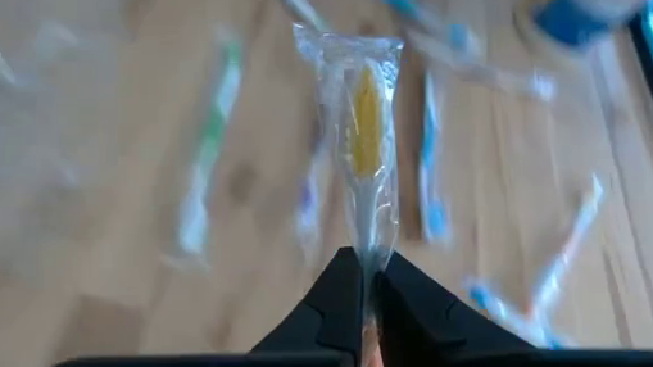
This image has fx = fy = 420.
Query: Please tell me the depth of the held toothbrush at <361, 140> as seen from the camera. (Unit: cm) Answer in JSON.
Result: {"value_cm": 9.7}
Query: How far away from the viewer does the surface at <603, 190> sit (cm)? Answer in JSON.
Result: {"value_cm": 42.0}
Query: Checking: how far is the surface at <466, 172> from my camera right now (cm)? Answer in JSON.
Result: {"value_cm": 37.3}
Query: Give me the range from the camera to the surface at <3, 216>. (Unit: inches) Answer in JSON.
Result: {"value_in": 9.5}
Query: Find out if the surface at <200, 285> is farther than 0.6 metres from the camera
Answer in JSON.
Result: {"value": false}
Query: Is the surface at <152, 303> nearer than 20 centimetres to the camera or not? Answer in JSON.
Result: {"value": false}
